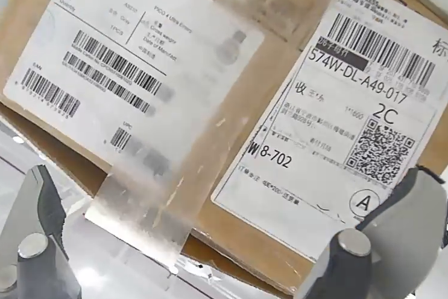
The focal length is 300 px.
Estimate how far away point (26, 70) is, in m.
0.15
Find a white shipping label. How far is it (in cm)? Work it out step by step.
Position in the image: (361, 102)
Opposite edges: (276, 238), (416, 13)
Apparent size = √((416 - 276)² + (238 - 13)²) = 265 px
Real size ≈ 13.2 cm
Distance = focal length × real size / apparent size = 300 × 13.2 / 265 = 14.9 cm
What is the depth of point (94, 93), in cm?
15.0
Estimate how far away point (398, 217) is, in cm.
8.1
